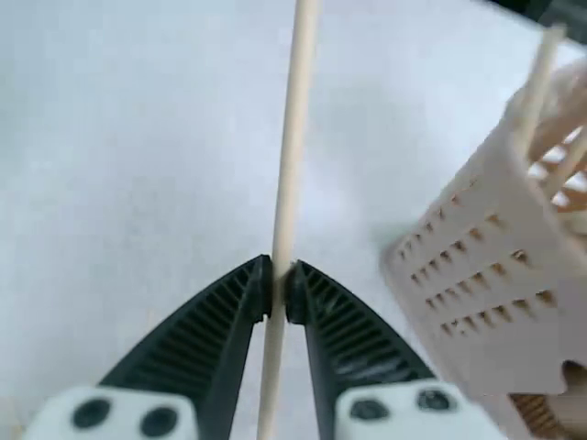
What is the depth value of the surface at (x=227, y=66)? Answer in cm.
35.5 centimeters.

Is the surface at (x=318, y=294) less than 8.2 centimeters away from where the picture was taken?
No.

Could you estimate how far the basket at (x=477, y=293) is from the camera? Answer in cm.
19.3 centimeters.

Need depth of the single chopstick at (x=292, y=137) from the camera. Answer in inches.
4.8 inches.

